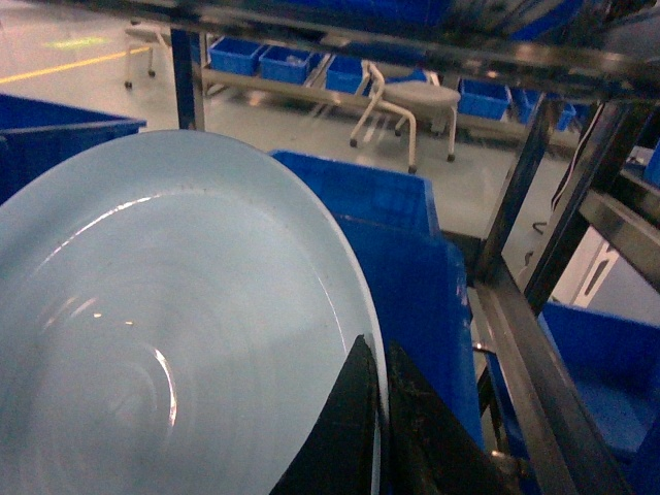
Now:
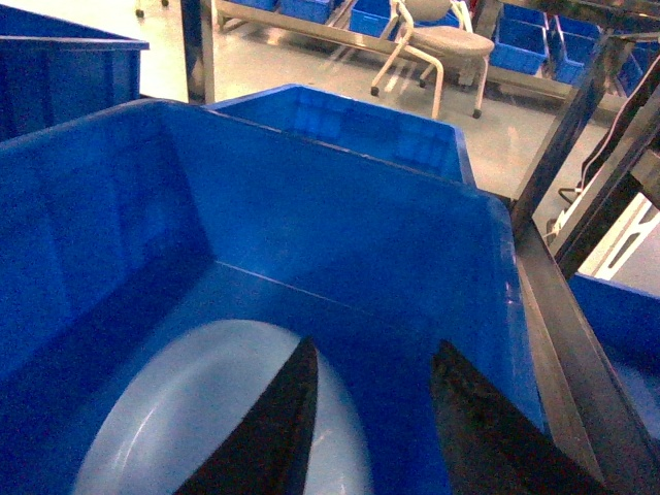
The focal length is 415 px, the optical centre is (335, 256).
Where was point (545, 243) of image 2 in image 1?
[513, 276]
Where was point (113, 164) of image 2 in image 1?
hidden
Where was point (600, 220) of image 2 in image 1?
[561, 252]
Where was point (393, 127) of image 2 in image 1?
[369, 182]
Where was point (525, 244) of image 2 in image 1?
[498, 278]
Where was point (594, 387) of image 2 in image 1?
[561, 403]
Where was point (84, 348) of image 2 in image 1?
hidden
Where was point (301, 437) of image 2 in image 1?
on the gripper
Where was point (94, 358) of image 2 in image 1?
hidden
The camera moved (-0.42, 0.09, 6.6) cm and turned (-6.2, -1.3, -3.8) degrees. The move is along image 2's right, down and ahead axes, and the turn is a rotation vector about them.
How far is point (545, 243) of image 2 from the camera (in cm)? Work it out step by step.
Match in image 1: (513, 276)
Lens distortion: small
Corrected for the turn = (513, 276) rotated by (6.2, 1.3, 3.8) degrees = (524, 243)
Disparity in x = 524 - 545 = -21 px
Pixels from centre = 524 - 335 = 189 px
Depth = (focal length × move right - pixels from centre × move ahead) / disparity = (415 × (-0.42) - 189 × 6.6) / (-21) = (-174.3 - 1247.4) / (-21) = -1421.7 / (-21) = 67.7 cm
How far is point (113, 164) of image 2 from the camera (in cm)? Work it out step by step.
Match in image 1: hidden, so can't triangulate
Depth ≈ 33.6 cm
